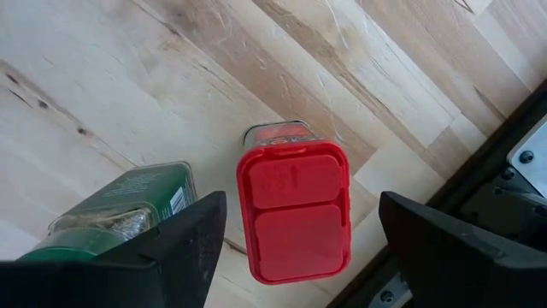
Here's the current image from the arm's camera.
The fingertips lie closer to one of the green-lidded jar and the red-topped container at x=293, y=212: the red-topped container.
